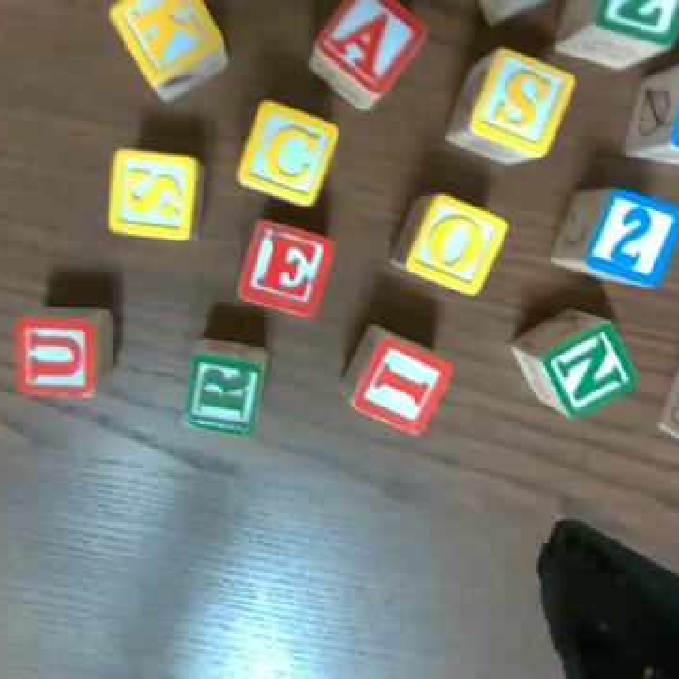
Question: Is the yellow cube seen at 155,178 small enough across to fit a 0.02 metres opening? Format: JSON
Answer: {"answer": false}

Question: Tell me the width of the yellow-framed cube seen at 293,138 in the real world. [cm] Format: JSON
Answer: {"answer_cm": 2.9}

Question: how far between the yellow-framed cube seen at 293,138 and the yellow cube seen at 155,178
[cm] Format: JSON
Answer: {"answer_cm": 5.1}

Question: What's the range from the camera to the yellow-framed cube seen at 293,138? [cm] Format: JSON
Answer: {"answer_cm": 21.8}

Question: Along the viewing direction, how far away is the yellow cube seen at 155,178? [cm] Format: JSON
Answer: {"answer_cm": 22.2}

